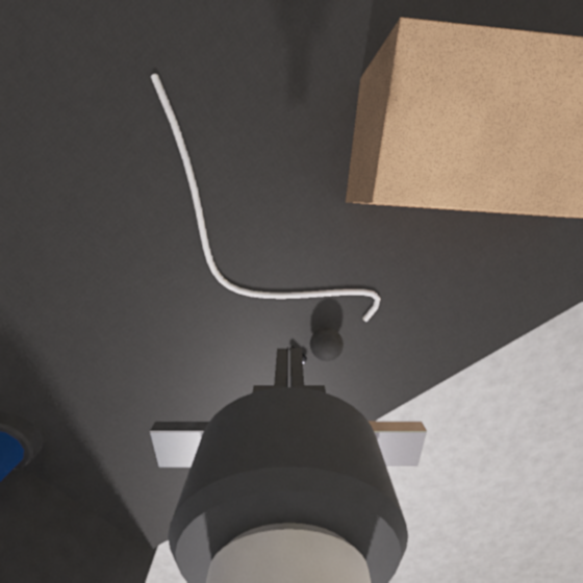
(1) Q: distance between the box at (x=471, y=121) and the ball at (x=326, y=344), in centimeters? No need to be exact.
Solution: It comes to 24 cm.
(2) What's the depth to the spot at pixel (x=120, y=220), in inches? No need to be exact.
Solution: The camera is 12 in from the spot at pixel (x=120, y=220).
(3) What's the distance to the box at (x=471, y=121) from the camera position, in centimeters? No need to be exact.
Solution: Maybe 20 cm.
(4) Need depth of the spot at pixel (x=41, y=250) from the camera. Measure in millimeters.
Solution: The spot at pixel (x=41, y=250) sits about 309 mm away.
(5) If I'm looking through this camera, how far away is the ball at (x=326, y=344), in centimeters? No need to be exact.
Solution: I'd say 32 cm.
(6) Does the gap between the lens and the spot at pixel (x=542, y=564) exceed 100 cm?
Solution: Yes.
